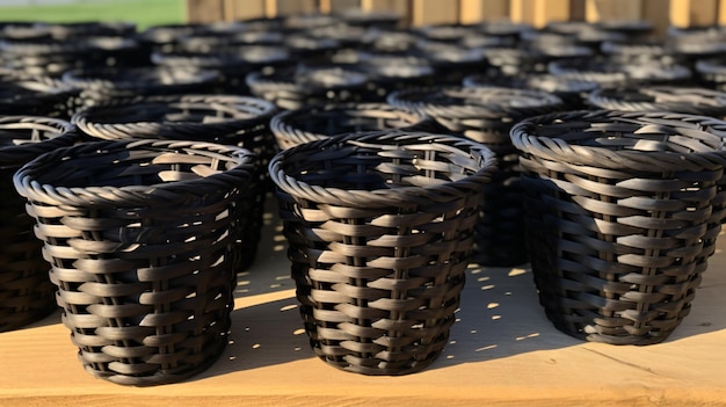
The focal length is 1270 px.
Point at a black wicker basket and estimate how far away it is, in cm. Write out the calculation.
Pixel: (142, 251)
Endpoints: (123, 142), (162, 383)
Apparent size = √((162 − 123)² + (383 − 142)²) = 244 px
Real size ≈ 18.3 cm
Distance = focal length × real size / apparent size = 1270 × 18.3 / 244 = 95.2 cm
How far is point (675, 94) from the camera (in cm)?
132.6
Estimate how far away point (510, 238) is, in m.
1.197
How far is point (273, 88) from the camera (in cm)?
138.0
